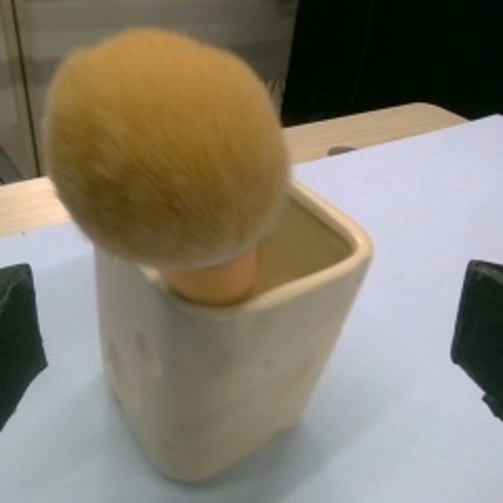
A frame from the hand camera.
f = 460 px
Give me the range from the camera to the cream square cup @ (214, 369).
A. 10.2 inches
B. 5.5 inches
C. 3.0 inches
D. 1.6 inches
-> B
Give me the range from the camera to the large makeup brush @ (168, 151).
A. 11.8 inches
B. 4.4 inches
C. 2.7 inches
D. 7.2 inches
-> C
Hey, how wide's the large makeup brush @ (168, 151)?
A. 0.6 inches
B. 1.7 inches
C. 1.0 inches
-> B
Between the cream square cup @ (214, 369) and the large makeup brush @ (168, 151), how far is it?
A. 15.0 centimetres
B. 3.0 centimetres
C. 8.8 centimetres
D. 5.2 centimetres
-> C
